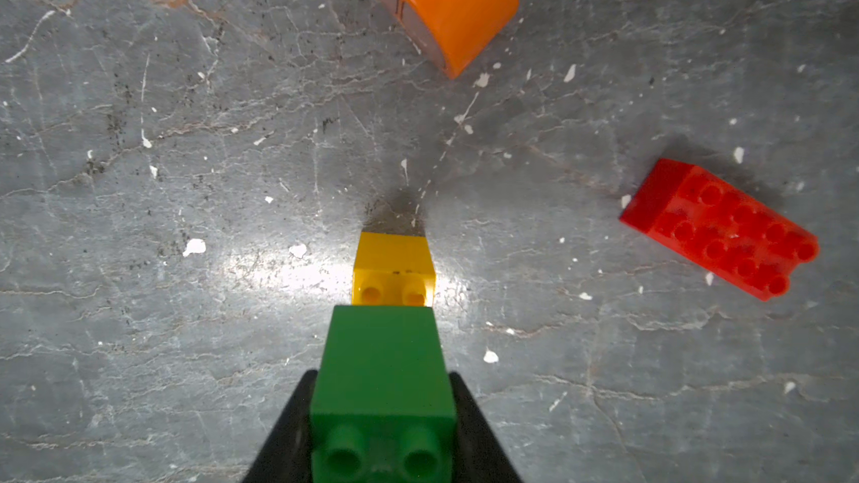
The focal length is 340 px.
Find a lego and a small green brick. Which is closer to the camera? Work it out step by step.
Lego: pixel (711, 223), depth ≈ 14.2 cm
Small green brick: pixel (384, 413), depth ≈ 7.3 cm
Depths: 7.3 < 14.2
Closer to the camera: small green brick
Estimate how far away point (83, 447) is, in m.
0.20
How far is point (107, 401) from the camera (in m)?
0.19
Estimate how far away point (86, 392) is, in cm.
19.1
